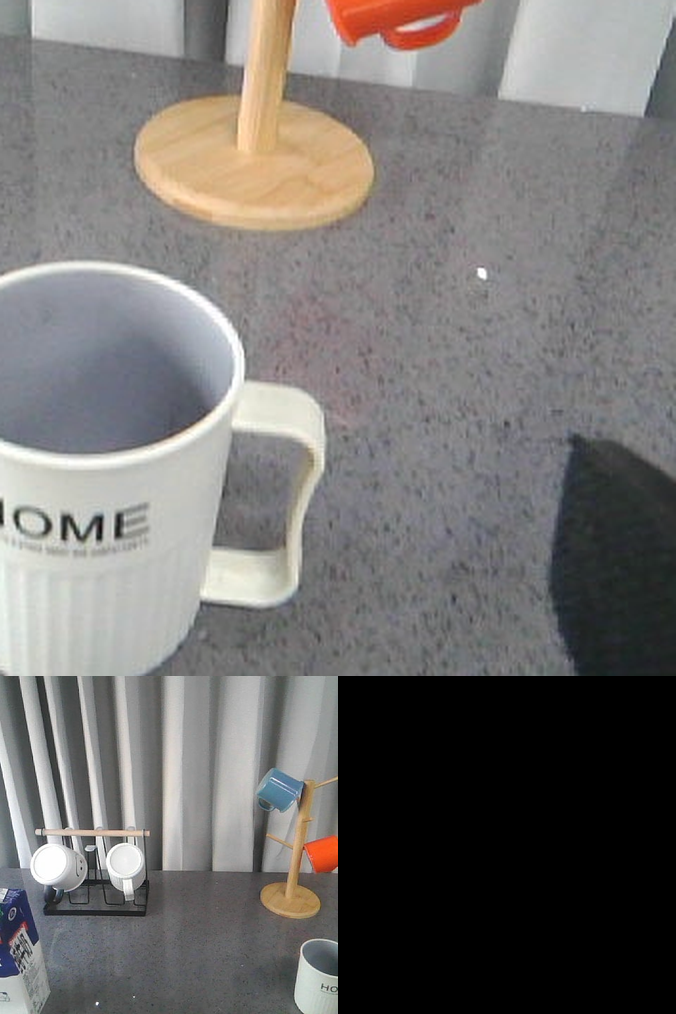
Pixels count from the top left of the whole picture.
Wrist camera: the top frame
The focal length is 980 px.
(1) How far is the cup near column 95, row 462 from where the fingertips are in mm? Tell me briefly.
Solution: About 117 mm straight-line.
